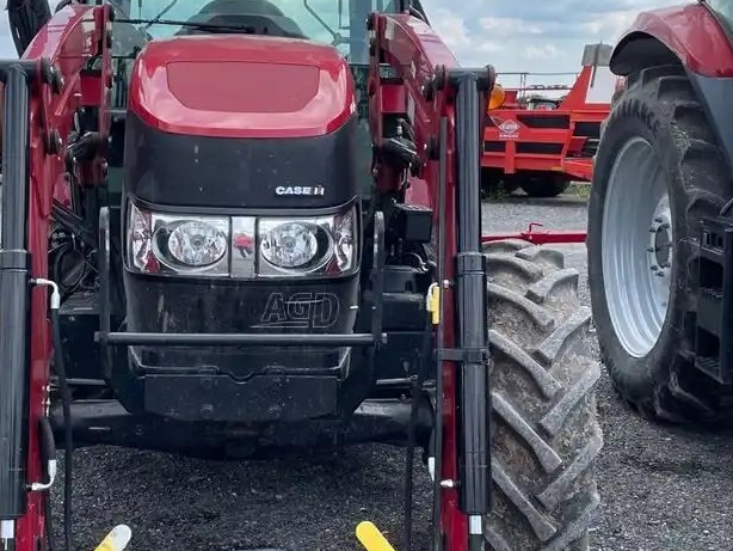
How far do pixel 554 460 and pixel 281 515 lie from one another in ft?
4.33

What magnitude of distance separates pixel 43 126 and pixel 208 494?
66.6 inches

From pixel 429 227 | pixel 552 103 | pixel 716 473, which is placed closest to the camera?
pixel 429 227

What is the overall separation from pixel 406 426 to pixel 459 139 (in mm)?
763

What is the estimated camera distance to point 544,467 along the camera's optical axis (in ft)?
10.2

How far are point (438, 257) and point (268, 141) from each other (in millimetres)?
507

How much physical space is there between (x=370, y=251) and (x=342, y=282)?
0.30 meters

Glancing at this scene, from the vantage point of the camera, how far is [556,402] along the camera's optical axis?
10.4 feet

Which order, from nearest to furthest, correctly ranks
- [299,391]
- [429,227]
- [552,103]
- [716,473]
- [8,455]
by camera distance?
[8,455], [299,391], [429,227], [716,473], [552,103]

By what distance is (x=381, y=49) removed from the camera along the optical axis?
4023 mm

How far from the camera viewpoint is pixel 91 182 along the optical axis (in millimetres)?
3753

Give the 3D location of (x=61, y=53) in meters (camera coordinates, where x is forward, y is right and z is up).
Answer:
(3.27, -0.80, 0.58)

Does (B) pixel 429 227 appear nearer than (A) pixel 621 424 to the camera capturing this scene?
Yes

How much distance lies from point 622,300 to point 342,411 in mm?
2890

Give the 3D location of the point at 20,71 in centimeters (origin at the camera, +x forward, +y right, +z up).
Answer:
(293, -82, 48)

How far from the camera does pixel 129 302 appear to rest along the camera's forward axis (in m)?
3.15

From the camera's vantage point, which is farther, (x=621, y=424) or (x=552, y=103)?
(x=552, y=103)

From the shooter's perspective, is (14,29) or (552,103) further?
(552,103)

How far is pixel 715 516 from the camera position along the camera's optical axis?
4284 millimetres

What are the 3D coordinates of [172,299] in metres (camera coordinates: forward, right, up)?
(3.06, -0.48, -0.06)

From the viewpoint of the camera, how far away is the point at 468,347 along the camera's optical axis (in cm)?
282

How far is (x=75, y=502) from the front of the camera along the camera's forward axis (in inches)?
165

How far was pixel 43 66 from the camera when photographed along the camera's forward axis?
9.92 feet
